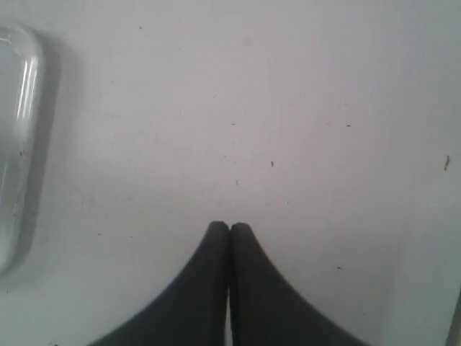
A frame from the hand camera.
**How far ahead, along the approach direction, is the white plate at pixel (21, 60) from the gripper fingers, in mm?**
The axial distance from the jaws to the white plate at pixel (21, 60) is 185 millimetres.

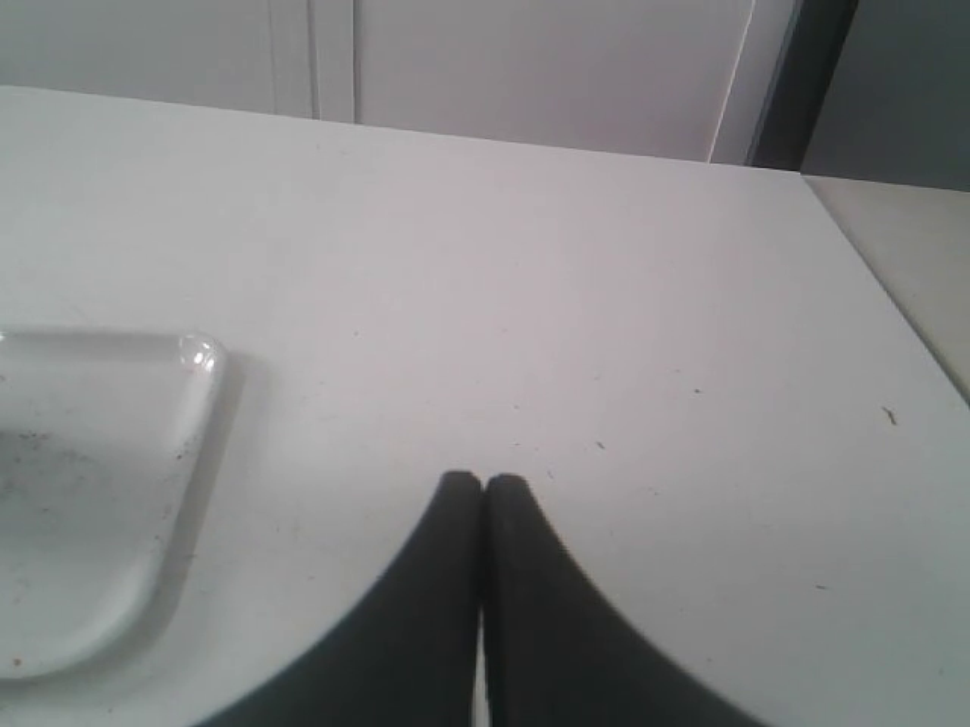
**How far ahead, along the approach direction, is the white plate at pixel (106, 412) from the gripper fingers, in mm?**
The axial distance from the jaws to the white plate at pixel (106, 412) is 229 millimetres.

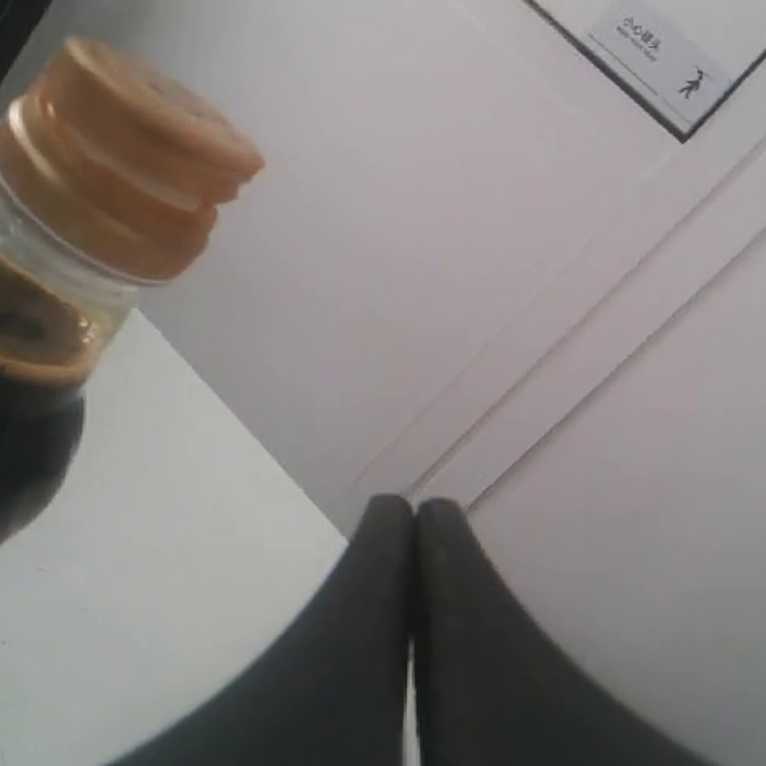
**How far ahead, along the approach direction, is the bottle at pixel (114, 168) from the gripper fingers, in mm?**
The axial distance from the jaws to the bottle at pixel (114, 168) is 33 millimetres.

